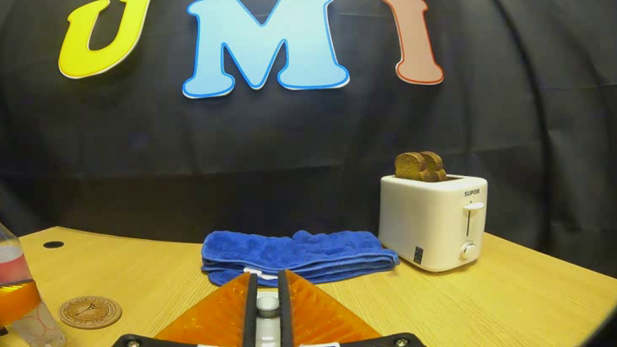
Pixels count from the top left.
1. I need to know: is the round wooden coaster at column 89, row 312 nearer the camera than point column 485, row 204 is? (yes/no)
Yes
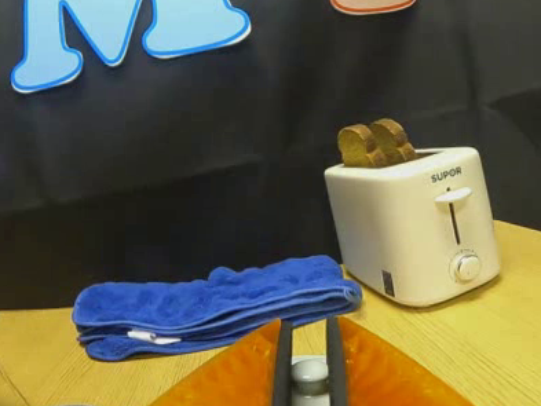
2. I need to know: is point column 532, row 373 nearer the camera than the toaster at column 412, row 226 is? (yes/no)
Yes
